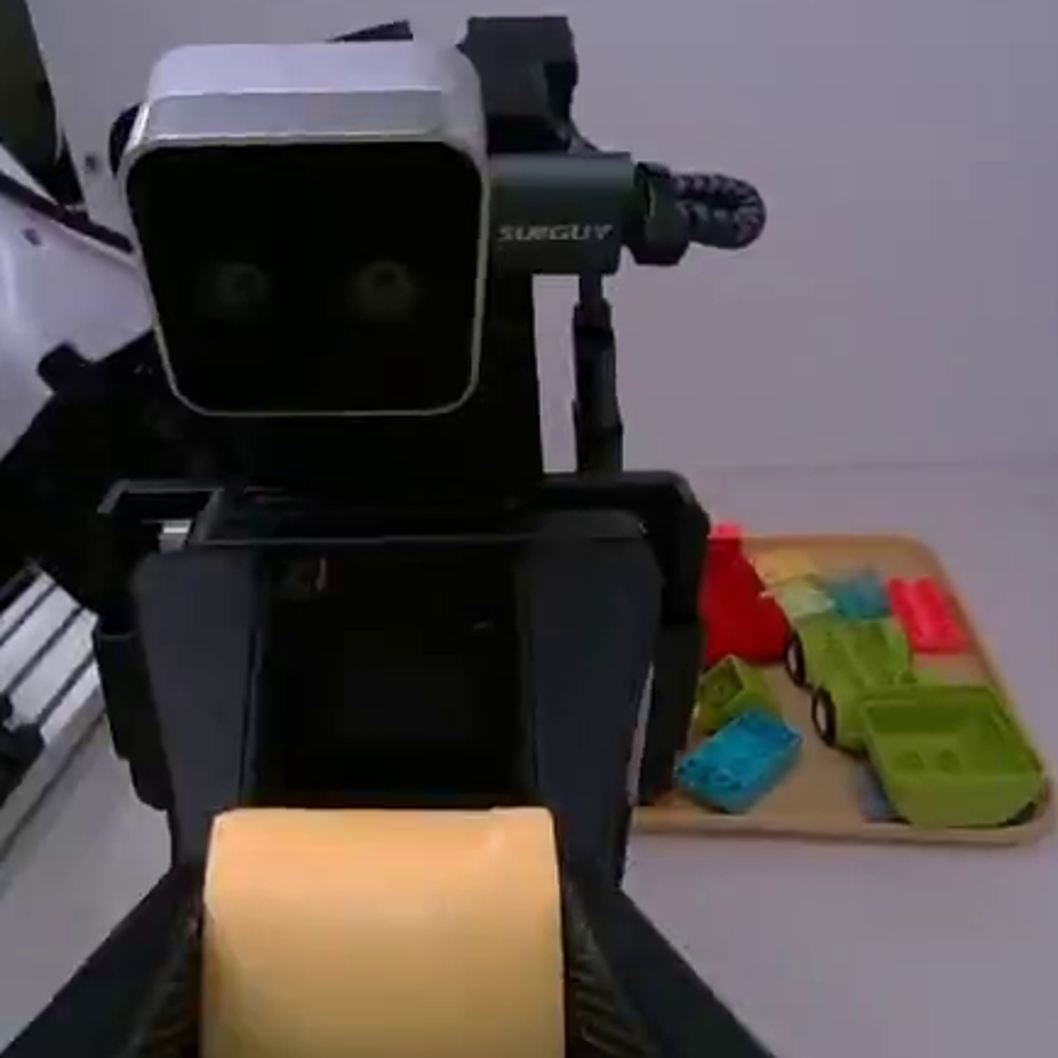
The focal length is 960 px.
(1) Which lateral direction should the blue brick @ (729, 773) be displaced in so that it is horizontally centred in the frame, the camera remaining stationary?
Solution: left
(2) Would getting the shallow tan tray @ (814, 802) to the pale yellow block @ (379, 944) involve moving it closer to the camera or farther from the camera?
Solution: closer
(3) depth relative to the camera, the pale yellow block @ (379, 944) vs the blue brick @ (729, 773): farther or closer?
Solution: closer
(4) Hey, quick question: would the blue brick @ (729, 773) be too wide for the gripper if the fingers open to 1.9 cm? (Y/N)
Solution: Y
(5) Compared with the shallow tan tray @ (814, 802), is the pale yellow block @ (379, 944) further right or left in the photo?
Solution: left
